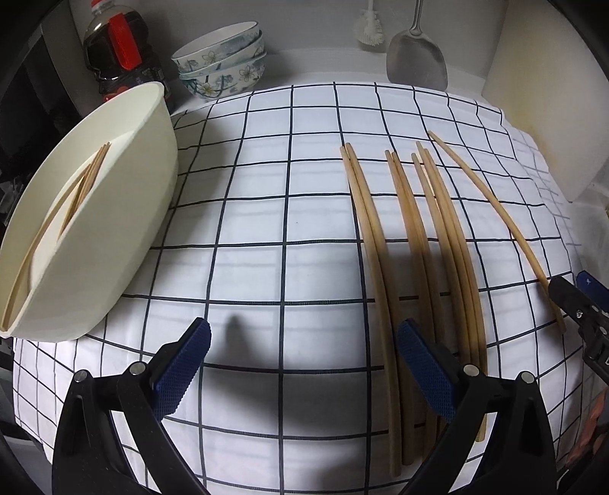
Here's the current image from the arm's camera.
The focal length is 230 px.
Is the distance from the camera to the point at x=411, y=393 greater than the distance to the point at x=269, y=96? Format: JSON
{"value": false}
Is the distance from the camera to the cream bowl at x=126, y=213 greater than the distance to the point at x=238, y=184? Format: JSON
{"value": false}
Is the distance from the camera to the point at x=357, y=212 greater than the distance to the point at x=483, y=118? Format: JSON
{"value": false}
Is the distance from the camera to the point at x=186, y=285 greater than the distance to the point at x=482, y=125? Format: JSON
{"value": false}
Now find how far the cream bowl at x=126, y=213 is from the point at x=186, y=285. Use centimeters. Format: JSON
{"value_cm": 6.2}
